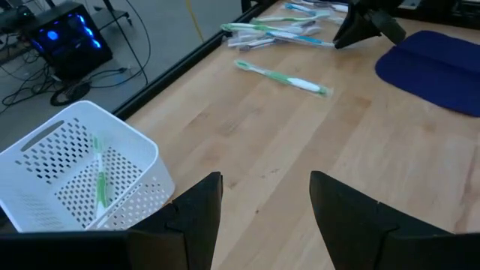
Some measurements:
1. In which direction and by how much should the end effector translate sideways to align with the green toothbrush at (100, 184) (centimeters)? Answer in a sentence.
Seen from the wrist camera, the green toothbrush at (100, 184) is offset from the fingertips by 21.2 cm to the left.
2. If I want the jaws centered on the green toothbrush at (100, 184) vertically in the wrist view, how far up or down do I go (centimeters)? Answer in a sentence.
The up/down move of the end effector in its own frame that lines it up with the green toothbrush at (100, 184) is 12.4 cm down.
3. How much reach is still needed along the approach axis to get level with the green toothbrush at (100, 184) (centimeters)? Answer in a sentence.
The remaining forward travel before the fingers are even with the green toothbrush at (100, 184) is 20.3 cm.
